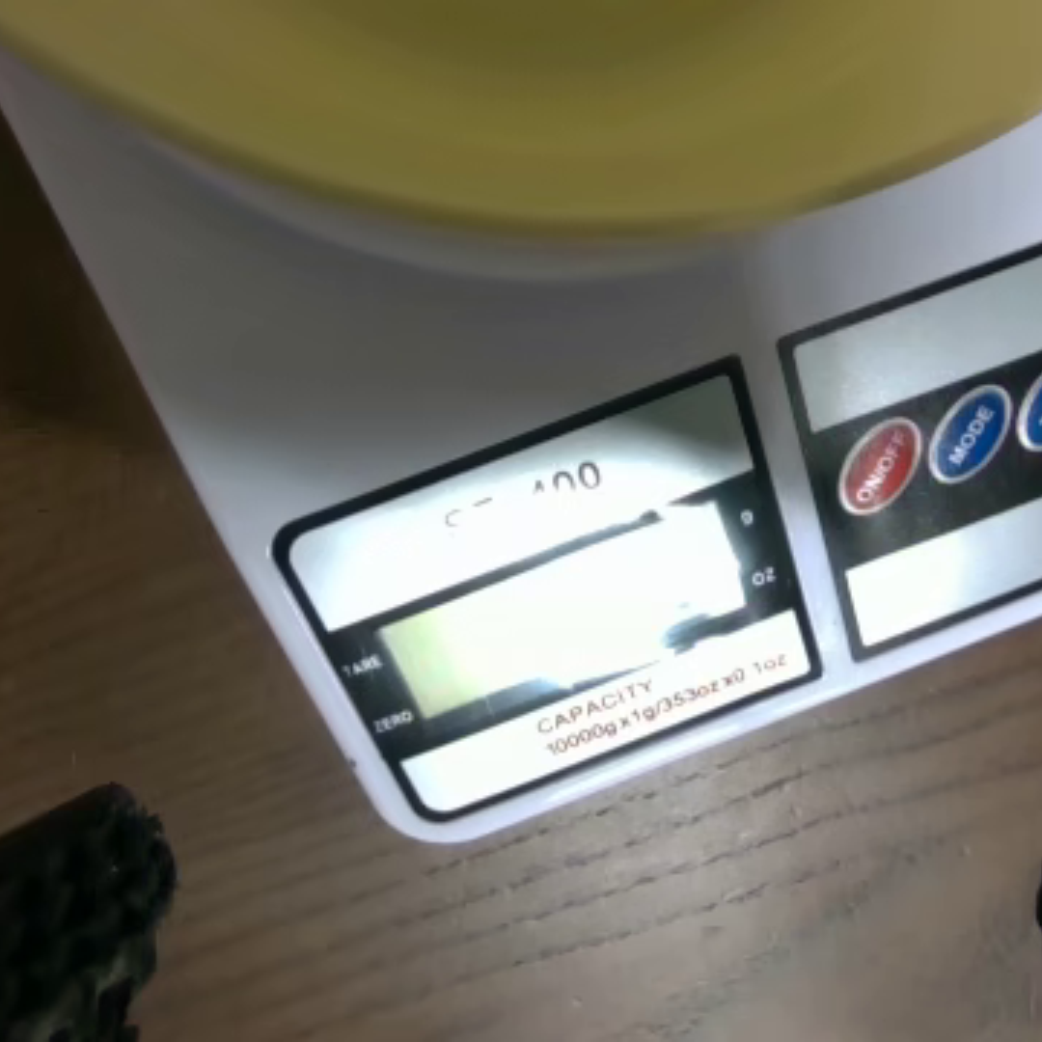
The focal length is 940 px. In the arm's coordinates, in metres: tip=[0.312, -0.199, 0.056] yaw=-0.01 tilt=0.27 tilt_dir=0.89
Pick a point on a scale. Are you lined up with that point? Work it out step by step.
Scale: at (620, 505)
Spot straight below the gripper: (551, 670)
Error right in the image ≈ 0.010 m
Error up in the image ≈ 0.026 m
Image right, in the arm's axes = (cos(yaw), sin(yaw)) = (cos(-0.01), sin(-0.01)) = (1.000, -0.010)
Image up, in the arm's axes = (-sin(yaw), cos(yaw)) = (0.010, 1.000)
Move = error right · image right + error up · image up = 0.010 · (1.000, -0.010) + 0.026 · (0.010, 1.000) = (0.010, 0.026) m
New position = tip + move = (0.312, -0.199) + (0.010, 0.026) = (0.322, -0.173) m
Distance to move = √(0.010² + 0.026²) = 0.028 m
Lined up (within 0.02 m)? 0.028 ≥ 0.02, so no
